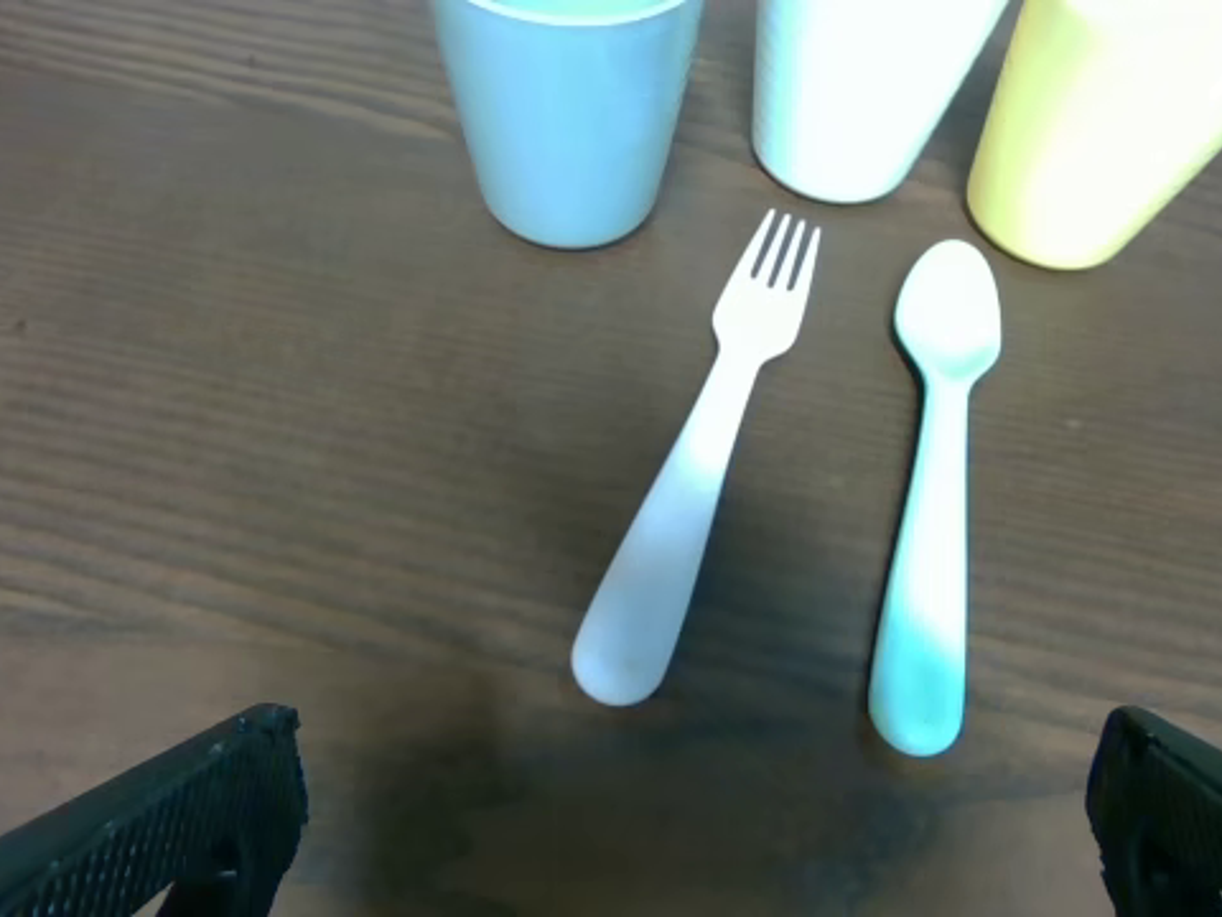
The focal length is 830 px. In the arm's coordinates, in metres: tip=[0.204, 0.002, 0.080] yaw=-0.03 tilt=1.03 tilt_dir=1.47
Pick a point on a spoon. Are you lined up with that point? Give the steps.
Spoon: pixel (948, 314)
Where the gripper would land if it went straight down: (630, 860)
Error right in the image: about 0.090 m
Error up in the image: about 0.153 m
Image right, in the arm's axes = (cos(yaw), sin(yaw)) = (cos(-0.03), sin(-0.03)) = (1.000, -0.030)
Image up, in the arm's axes = (-sin(yaw), cos(yaw)) = (0.030, 1.000)
Move = error right * image right + error up * image up = 0.090 * (1.000, -0.030) + 0.153 * (0.030, 1.000) = (0.095, 0.150) m
New position = tip + move = (0.204, 0.002) + (0.095, 0.150) = (0.299, 0.152) m
Length of the move = sqrt(0.095^2 + 0.150^2) = 0.178 m
Lined up (within 0.02 m)? 0.178 >= 0.02, so no
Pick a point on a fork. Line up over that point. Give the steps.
Fork: pixel (625, 640)
Where the gripper would land if it went straight down: (630, 860)
Error right in the image: about -0.003 m
Error up in the image: about 0.047 m
Image right, in the arm's axes = (cos(yaw), sin(yaw)) = (cos(-0.03), sin(-0.03)) = (1.000, -0.030)
Image up, in the arm's axes = (-sin(yaw), cos(yaw)) = (0.030, 1.000)
Move = error right * image right + error up * image up = -0.003 * (1.000, -0.030) + 0.047 * (0.030, 1.000) = (-0.002, 0.047) m
New position = tip + move = (0.204, 0.002) + (-0.002, 0.047) = (0.202, 0.049) m
Length of the move = sqrt((-0.002)^2 + 0.047^2) = 0.047 m
Already lined up (within 0.02 m)? 0.047 >= 0.02, so no
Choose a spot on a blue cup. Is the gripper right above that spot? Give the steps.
Blue cup: pixel (563, 77)
Where the gripper would land if it went straight down: (630, 860)
Error right in the image: about -0.027 m
Error up in the image: about 0.162 m
Image right, in the arm's axes = (cos(yaw), sin(yaw)) = (cos(-0.03), sin(-0.03)) = (1.000, -0.030)
Image up, in the arm's axes = (-sin(yaw), cos(yaw)) = (0.030, 1.000)
Move = error right * image right + error up * image up = -0.027 * (1.000, -0.030) + 0.162 * (0.030, 1.000) = (-0.022, 0.163) m
New position = tip + move = (0.204, 0.002) + (-0.022, 0.163) = (0.182, 0.165) m
Length of the move = sqrt((-0.022)^2 + 0.163^2) = 0.164 m
Lined up (within 0.02 m)? 0.164 >= 0.02, so no
